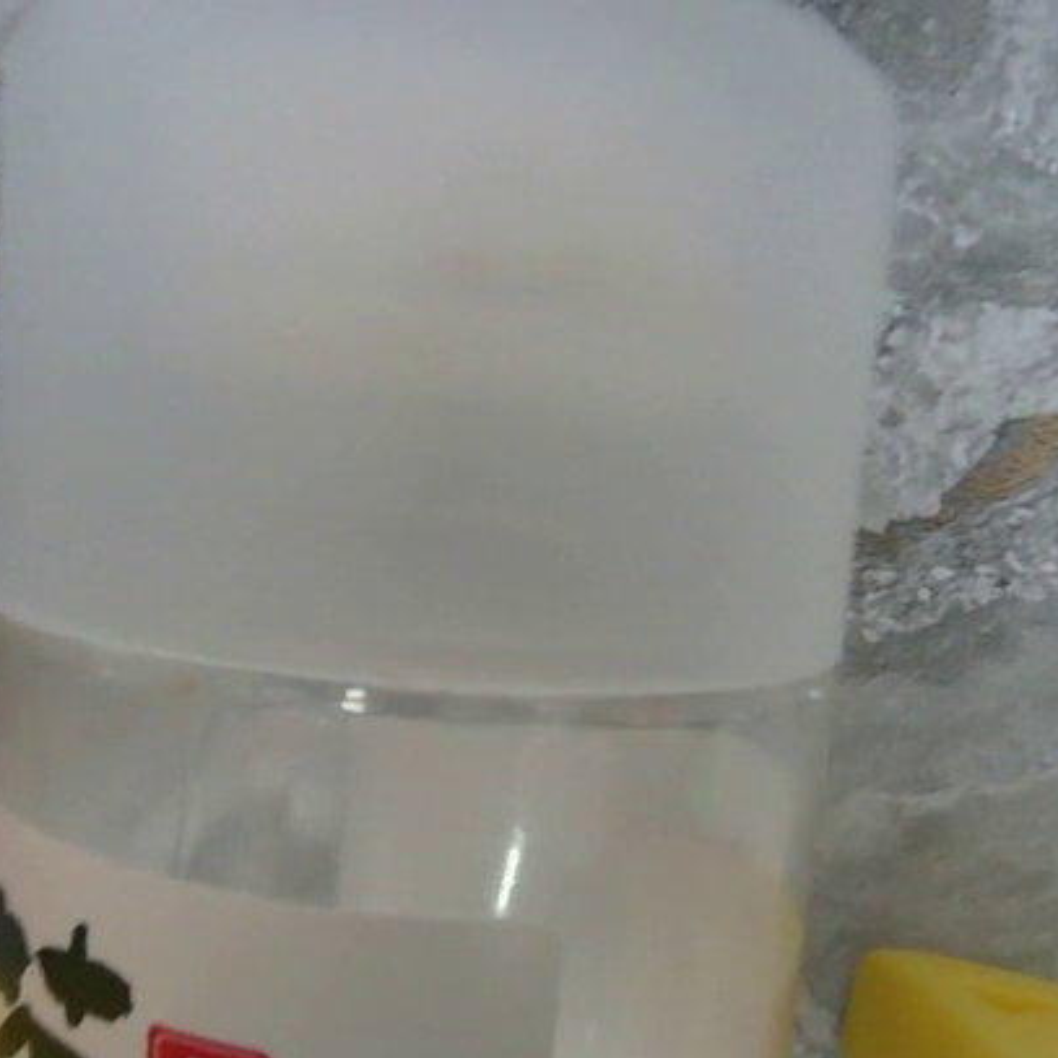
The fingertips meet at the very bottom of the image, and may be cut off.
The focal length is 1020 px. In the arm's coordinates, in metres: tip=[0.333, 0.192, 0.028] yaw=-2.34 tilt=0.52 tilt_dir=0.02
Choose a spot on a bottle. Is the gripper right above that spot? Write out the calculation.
Bottle: pixel (435, 331)
Going straight down, the gripper lands at: (501, 953)
Error right in the picture ≈ 0.004 m
Error up in the picture ≈ 0.059 m
Picture right, in the arm's axes = (cos(yaw), sin(yaw)) = (cos(-2.34), sin(-2.34)) = (-0.696, -0.718)
Picture up, in the arm's axes = (-sin(yaw), cos(yaw)) = (0.718, -0.696)
Move = error right · picture right + error up · picture up = 0.004 · (-0.696, -0.718) + 0.059 · (0.718, -0.696) = (0.040, -0.044) m
New position = tip + move = (0.333, 0.192) + (0.040, -0.044) = (0.373, 0.148) m
Length of the move = √(0.040² + (-0.044)²) = 0.059 m
Lined up (within 0.02 m)? 0.059 ≥ 0.02, so no
